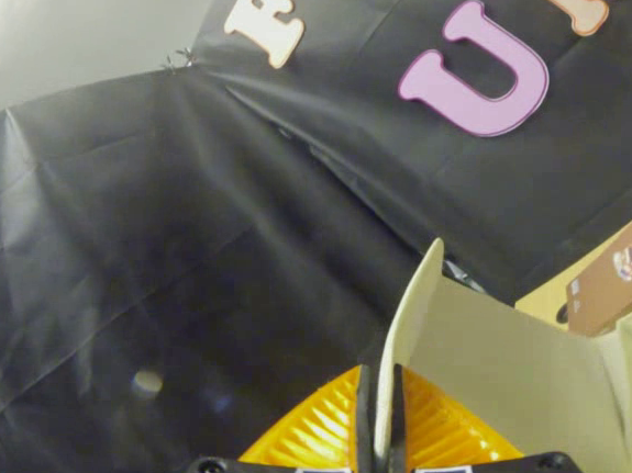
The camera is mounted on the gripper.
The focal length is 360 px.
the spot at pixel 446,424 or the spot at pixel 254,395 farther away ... the spot at pixel 254,395
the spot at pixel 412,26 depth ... 69.5 cm
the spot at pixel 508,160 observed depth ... 74.4 cm
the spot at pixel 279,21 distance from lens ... 88.1 cm
